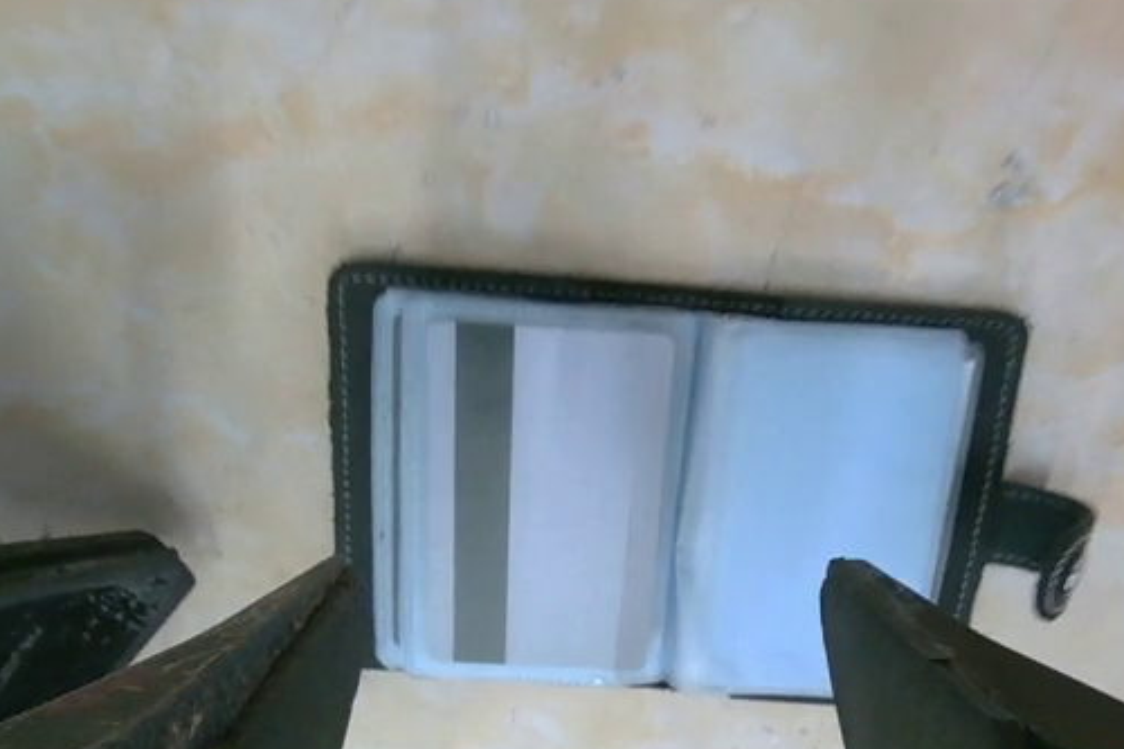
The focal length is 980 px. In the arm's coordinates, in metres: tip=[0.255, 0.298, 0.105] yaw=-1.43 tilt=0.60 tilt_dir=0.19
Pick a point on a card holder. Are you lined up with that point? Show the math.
Card holder: pixel (626, 446)
Spot straight below the gripper: (613, 444)
Gap right in the picture ≈ 0.003 m
Gap up in the picture ≈ 0.000 m
Picture right, in the arm's axes = (cos(yaw), sin(yaw)) = (cos(-1.43), sin(-1.43)) = (0.140, -0.990)
Picture up, in the arm's axes = (-sin(yaw), cos(yaw)) = (0.990, 0.140)
Move = gap right × picture right + gap up × picture up = 0.003 × (0.140, -0.990) + 0.000 × (0.990, 0.140) = (0.000, -0.003) m
Goal = tip + move = (0.255, 0.298) + (0.000, -0.003) = (0.255, 0.295) m
Distance to move = √(0.000² + (-0.003)²) = 0.003 m
Lined up (within 0.02 m)? 0.003 < 0.02, so yes
